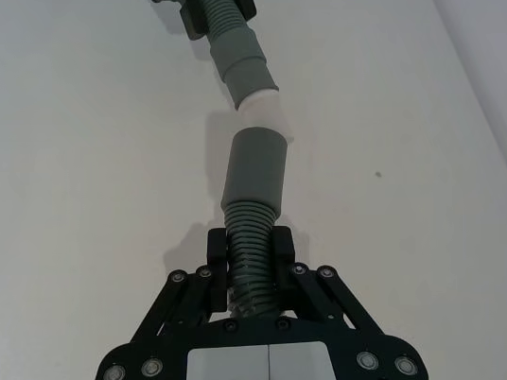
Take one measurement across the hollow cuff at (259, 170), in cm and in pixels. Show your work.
Real span ≈ 2.7 cm
Edge pixels: (228, 165), (284, 174)
Span in pixels = √((284 − 228)² + (174 − 165)²) = 57 px
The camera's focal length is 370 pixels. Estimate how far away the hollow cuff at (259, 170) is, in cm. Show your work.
Distance = focal length × real span ÷ span in pixels = 370 × 2.7 ÷ 57 = 17.5 cm
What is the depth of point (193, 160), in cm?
23.8
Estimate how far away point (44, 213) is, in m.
0.211
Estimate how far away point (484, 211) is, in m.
0.275
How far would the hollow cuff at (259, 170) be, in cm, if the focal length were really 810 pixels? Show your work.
Distance = focal length × real span ÷ span in pixels = 810 × 2.7 ÷ 57 = 38.4 cm
